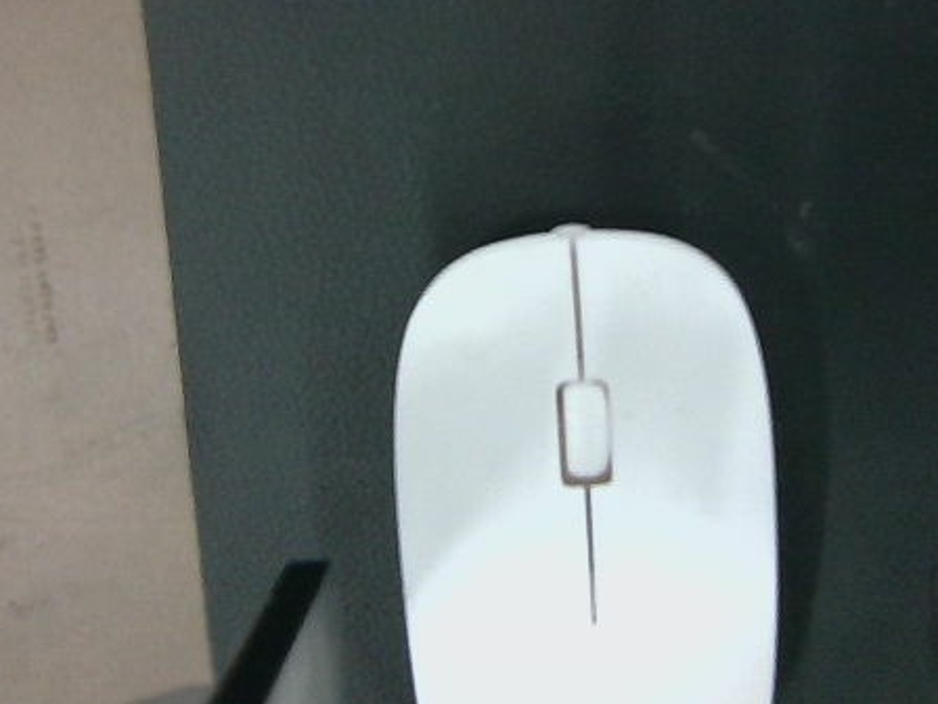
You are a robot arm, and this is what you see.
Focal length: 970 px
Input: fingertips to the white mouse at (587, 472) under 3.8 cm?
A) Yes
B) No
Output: A)
